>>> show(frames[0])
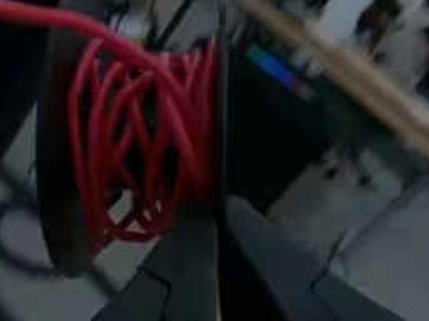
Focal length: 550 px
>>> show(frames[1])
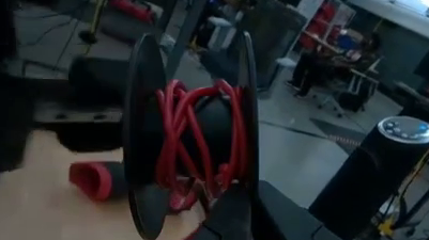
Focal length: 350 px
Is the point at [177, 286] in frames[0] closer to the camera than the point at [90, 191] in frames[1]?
yes
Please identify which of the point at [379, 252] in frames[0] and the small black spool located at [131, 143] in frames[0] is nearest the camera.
small black spool located at [131, 143] in frames[0]
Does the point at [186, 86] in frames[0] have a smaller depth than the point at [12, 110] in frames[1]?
yes
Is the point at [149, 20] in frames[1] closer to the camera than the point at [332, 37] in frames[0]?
no
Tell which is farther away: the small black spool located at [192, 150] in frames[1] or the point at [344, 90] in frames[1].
point at [344, 90] in frames[1]
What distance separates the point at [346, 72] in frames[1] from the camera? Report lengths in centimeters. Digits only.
467.0
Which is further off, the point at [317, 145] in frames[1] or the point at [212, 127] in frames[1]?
point at [317, 145] in frames[1]
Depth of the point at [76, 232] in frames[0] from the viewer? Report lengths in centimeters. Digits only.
12.4
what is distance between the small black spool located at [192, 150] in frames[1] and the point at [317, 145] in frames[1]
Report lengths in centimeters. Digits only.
378.6
